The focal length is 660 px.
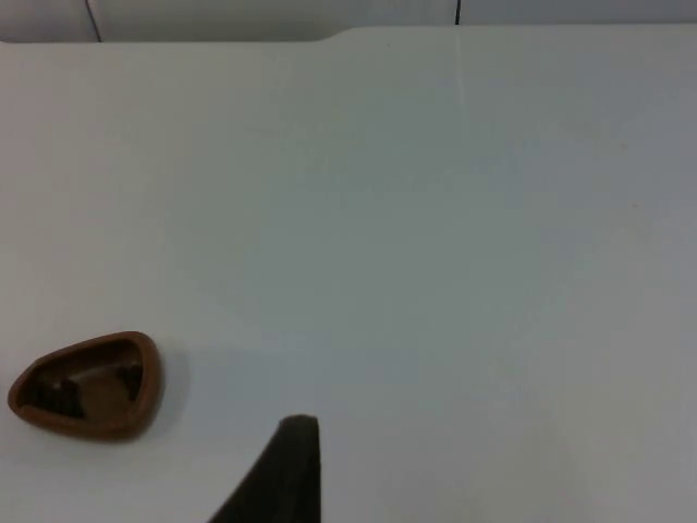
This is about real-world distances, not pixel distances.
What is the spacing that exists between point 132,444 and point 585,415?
0.29 metres

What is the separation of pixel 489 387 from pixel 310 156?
0.27m

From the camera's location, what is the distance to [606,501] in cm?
38.8

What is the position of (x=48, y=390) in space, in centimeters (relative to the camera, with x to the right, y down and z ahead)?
(-19.3, 7.1, 43.3)

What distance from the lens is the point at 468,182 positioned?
0.57 meters

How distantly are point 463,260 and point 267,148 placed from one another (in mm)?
215

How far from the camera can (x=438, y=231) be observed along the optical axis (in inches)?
20.91

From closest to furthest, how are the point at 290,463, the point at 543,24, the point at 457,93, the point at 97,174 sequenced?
the point at 290,463
the point at 97,174
the point at 457,93
the point at 543,24

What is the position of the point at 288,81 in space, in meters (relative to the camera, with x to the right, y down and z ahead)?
(-0.060, -0.202, 0.673)

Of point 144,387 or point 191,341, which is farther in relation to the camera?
point 191,341

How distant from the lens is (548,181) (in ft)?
1.86

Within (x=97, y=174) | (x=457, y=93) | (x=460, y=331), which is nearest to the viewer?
(x=460, y=331)

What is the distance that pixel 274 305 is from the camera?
48.7 cm

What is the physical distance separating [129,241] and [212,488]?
0.23 metres

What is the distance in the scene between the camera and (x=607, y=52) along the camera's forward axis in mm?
689

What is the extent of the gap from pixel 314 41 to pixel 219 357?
0.41 metres

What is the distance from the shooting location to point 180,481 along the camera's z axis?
40.3cm

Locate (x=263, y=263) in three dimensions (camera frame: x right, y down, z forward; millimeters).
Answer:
(-65, -14, 515)

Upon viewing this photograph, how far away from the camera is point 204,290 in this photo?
1.636 feet

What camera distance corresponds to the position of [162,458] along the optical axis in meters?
0.41

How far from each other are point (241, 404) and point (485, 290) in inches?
7.68

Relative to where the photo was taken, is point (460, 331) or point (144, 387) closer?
point (144, 387)

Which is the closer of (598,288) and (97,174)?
(598,288)
